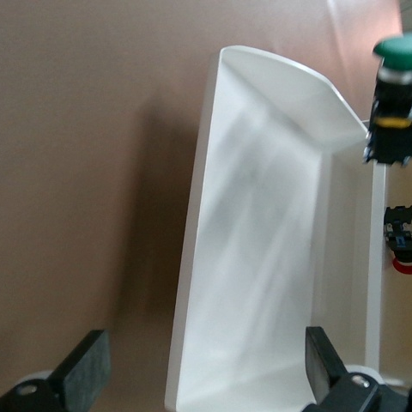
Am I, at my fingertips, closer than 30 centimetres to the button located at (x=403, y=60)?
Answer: yes
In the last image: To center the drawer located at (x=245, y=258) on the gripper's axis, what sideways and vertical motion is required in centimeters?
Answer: right: 2.3 centimetres / up: 1.0 centimetres
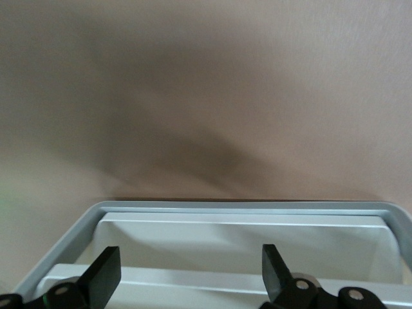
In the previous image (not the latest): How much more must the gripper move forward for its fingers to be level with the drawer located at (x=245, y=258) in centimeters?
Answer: approx. 12.4 centimetres
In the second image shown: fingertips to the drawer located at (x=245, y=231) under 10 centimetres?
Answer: yes
